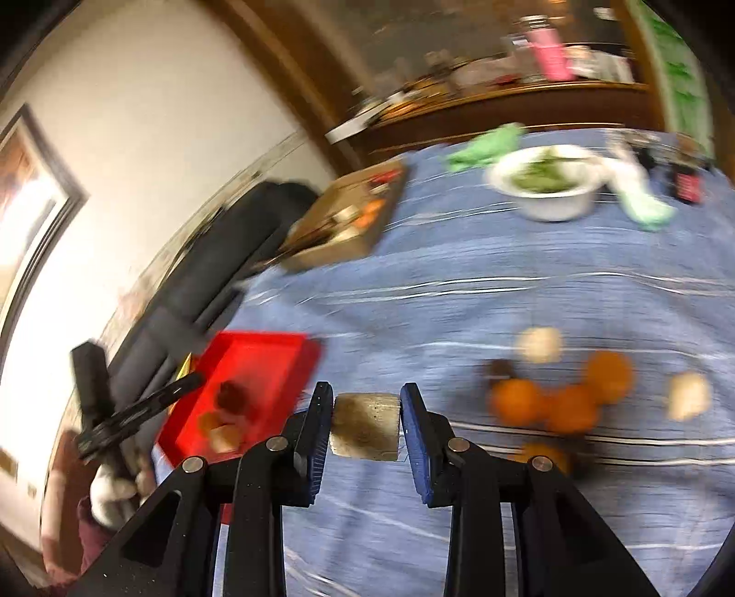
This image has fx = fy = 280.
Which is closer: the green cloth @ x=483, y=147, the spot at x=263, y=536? The spot at x=263, y=536.
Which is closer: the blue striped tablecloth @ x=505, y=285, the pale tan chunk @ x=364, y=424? The pale tan chunk.
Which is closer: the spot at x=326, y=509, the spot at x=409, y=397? The spot at x=409, y=397.
